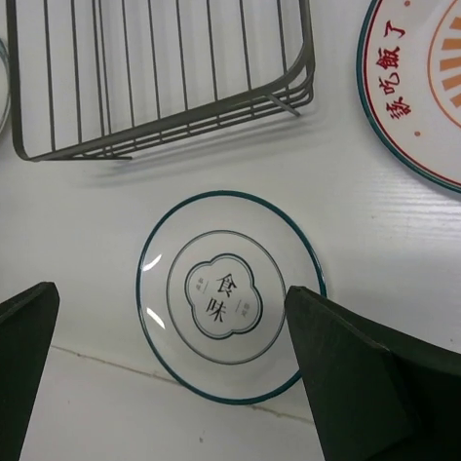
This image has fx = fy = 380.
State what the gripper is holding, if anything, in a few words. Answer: Nothing, it looks empty.
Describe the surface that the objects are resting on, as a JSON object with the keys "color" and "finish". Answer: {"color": "white", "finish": "smooth and slightly shiny"}
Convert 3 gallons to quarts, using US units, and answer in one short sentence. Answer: 3 US gallons is 12 quarts.
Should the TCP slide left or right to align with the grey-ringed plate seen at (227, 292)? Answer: right
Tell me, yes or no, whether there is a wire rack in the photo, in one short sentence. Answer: Yes, there is a wire rack in the photo.
